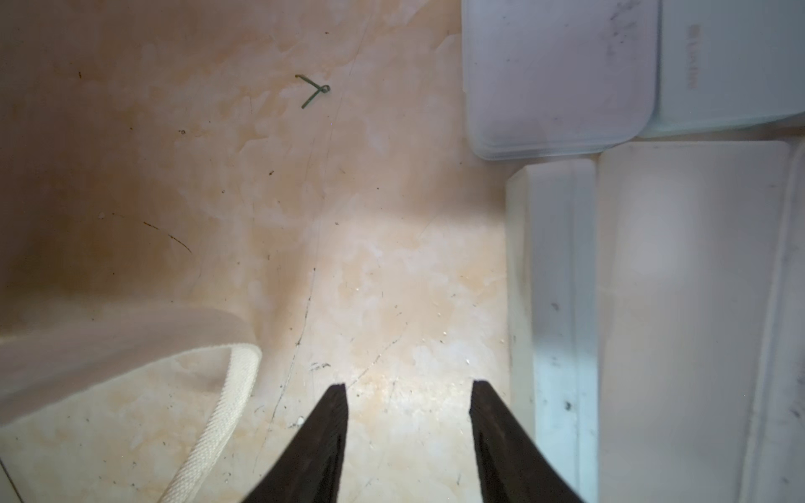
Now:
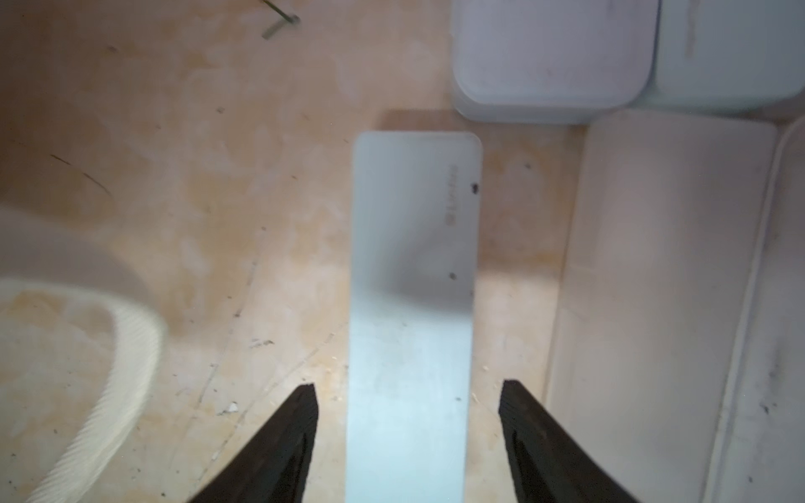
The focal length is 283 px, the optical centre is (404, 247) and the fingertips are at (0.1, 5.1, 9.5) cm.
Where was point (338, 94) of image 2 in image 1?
[368, 149]
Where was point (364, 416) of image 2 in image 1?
[408, 425]
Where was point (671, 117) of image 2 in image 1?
[678, 146]
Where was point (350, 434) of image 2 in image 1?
[399, 442]
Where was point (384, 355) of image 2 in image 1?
[423, 371]
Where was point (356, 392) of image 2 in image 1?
[401, 405]
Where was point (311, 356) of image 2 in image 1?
[363, 375]
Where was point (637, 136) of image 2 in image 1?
[645, 166]
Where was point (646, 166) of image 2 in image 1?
[657, 192]
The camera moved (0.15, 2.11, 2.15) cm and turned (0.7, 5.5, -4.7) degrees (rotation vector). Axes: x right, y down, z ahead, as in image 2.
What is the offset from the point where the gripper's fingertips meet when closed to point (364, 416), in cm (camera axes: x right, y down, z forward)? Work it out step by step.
Same point in image 1: (408, 425)
Lens distortion: small, but non-square pixels can throw off triangulation
Depth by eye ≈ 14.3 cm
Right of the camera ≈ -2.0 cm
Down from the camera ≈ 8.0 cm
From the fingertips = (right, down, depth) - fingertips = (-2.0, 8.0, 14.3) - (0.1, 5.1, 9.5) = (-2.1, 2.9, 4.8) cm
Would closing now pinch that exact spot? no
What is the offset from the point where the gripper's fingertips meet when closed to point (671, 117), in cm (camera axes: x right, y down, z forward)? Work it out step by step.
Same point in image 1: (678, 146)
Lens distortion: small
Corrected for the turn = (678, 146) rotated by (-0.7, -5.5, 4.7) degrees = (635, 178)
Shift in y = 178 - 117 = 61 px
Pixels from centre = 178 - 247 = -69 px
Depth = (focal length × move down - pixels from centre × move ahead) / shift = (283 × 2.11 - (-69) × 2.15) / 61 = (597.13 - (-148.35)) / 61 = 745.48 / 61 = 12.2 cm
Right of the camera ≈ 11.6 cm
Down from the camera ≈ -5.2 cm
From the fingertips = (right, down, depth) - fingertips = (11.6, -5.2, 12.2) - (0.1, 5.1, 9.5) = (11.5, -10.3, 2.7) cm
Would closing now pinch that exact spot? no
